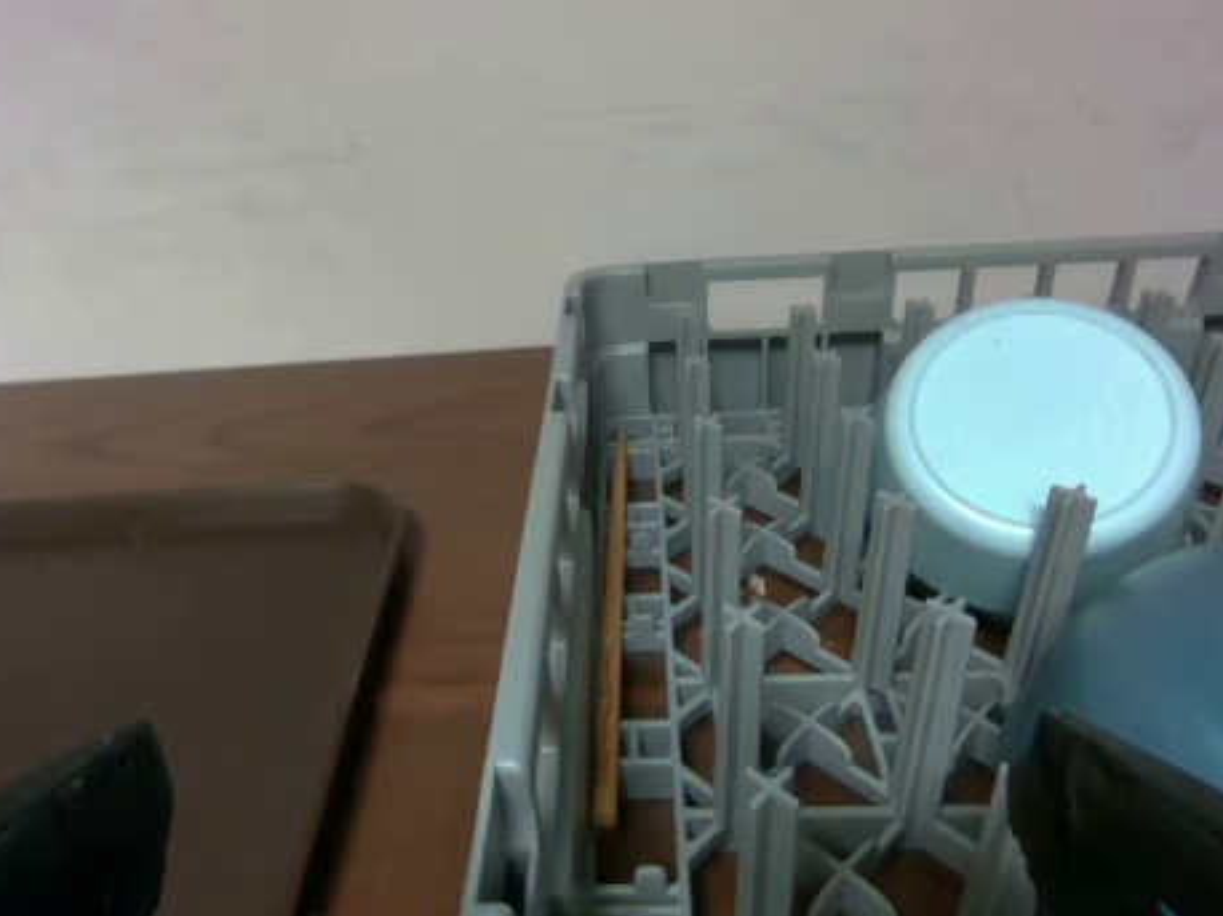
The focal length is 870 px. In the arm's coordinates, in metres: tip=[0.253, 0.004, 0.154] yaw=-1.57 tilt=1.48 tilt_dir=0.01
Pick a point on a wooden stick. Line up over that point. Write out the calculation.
Wooden stick: pixel (612, 636)
Where the gripper would land: below the picture
Offset right in the picture ~ -0.001 m
Offset up in the picture ~ 0.186 m
Picture right, in the arm's axes = (cos(yaw), sin(yaw)) = (cos(-1.57), sin(-1.57)) = (0.001, -1.000)
Picture up, in the arm's axes = (-sin(yaw), cos(yaw)) = (1.000, 0.001)
Move = offset right * picture right + offset up * picture up = -0.001 * (0.001, -1.000) + 0.186 * (1.000, 0.001) = (0.186, 0.001) m
Goal = tip + move = (0.253, 0.004) + (0.186, 0.001) = (0.439, 0.005) m
Distance to move = sqrt(0.186**2 + 0.001**2) = 0.186 m
Lined up before the move (within 0.02 m)? 0.186 >= 0.02, so no
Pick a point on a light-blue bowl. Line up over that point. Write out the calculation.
Light-blue bowl: pixel (1042, 436)
Where the gripper would land: below the picture
Offset right in the picture ~ 0.149 m
Offset up in the picture ~ 0.194 m
Picture right, in the arm's axes = (cos(yaw), sin(yaw)) = (cos(-1.57), sin(-1.57)) = (0.001, -1.000)
Picture up, in the arm's axes = (-sin(yaw), cos(yaw)) = (1.000, 0.001)
Move = offset right * picture right + offset up * picture up = 0.149 * (0.001, -1.000) + 0.194 * (1.000, 0.001) = (0.194, -0.149) m
Goal = tip + move = (0.253, 0.004) + (0.194, -0.149) = (0.447, -0.145) m
Distance to move = sqrt(0.194**2 + (-0.149)**2) = 0.245 m
Lined up before the move (within 0.02 m)? 0.245 >= 0.02, so no
